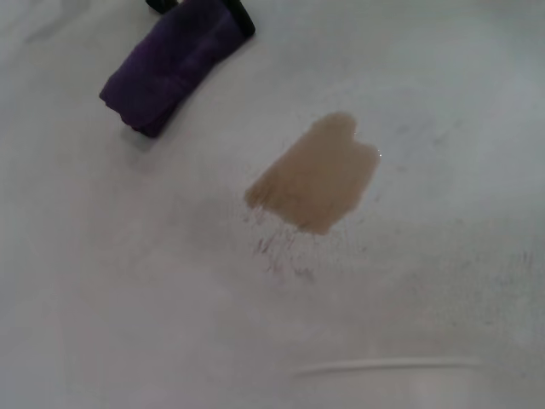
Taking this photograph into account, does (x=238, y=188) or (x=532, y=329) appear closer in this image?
(x=532, y=329)

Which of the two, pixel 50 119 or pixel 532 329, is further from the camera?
pixel 50 119

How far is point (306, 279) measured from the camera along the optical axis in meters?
0.28

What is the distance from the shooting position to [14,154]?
1.396ft

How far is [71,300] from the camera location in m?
0.34

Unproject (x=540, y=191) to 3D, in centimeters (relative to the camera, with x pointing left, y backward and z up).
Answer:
(-12.6, -24.2, 0.7)

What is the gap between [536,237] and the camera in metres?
0.24

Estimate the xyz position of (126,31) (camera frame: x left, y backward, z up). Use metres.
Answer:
(0.113, -0.421, 0.141)

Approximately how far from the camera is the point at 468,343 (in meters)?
0.23

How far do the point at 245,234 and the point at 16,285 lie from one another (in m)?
0.18

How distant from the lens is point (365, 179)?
0.28m

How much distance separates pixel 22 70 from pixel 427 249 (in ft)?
1.28

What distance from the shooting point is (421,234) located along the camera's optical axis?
0.26 m

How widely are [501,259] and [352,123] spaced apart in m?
0.11

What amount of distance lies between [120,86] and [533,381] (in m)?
0.28

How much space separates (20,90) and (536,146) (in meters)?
0.41

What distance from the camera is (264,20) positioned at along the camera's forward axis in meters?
0.36

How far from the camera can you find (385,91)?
0.29 metres

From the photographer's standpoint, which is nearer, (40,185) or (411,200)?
(411,200)

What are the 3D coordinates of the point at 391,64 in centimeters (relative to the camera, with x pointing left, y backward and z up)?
(-7.2, -30.1, 8.2)

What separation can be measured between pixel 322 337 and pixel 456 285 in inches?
2.73
